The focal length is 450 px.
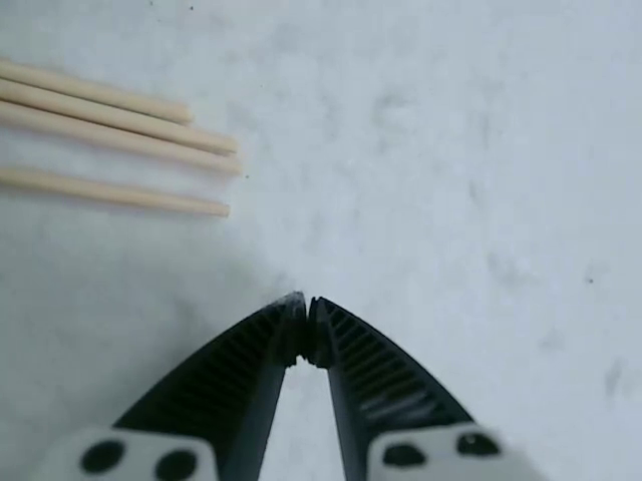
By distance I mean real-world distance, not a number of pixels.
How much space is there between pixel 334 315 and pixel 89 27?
112mm

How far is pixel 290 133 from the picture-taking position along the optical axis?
0.502 ft

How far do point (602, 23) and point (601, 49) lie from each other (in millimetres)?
14

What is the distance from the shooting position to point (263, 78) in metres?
0.152

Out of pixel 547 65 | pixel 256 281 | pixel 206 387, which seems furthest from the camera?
pixel 547 65

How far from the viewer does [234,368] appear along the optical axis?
101mm

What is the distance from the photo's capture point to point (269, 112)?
15.1cm

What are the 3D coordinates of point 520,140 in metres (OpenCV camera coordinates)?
(0.078, -0.041, 0.186)

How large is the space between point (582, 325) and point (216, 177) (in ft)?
0.509

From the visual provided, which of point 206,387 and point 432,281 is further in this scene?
point 432,281

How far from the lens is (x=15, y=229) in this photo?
4.83 inches

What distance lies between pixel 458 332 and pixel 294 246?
0.226 feet

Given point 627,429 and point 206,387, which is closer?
point 206,387

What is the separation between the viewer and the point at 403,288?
160mm

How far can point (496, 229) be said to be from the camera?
6.96 inches

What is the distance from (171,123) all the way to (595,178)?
0.572 feet

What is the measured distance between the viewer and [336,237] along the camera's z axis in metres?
0.154

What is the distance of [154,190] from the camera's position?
0.446 feet

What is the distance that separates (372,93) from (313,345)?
0.095 metres

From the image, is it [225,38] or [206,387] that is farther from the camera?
[225,38]

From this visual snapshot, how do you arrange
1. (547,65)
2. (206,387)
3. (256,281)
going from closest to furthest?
(206,387) < (256,281) < (547,65)

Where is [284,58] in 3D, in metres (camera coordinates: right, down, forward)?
(-0.016, -0.063, 0.156)

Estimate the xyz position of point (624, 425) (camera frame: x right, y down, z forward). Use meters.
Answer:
(0.122, 0.076, 0.187)
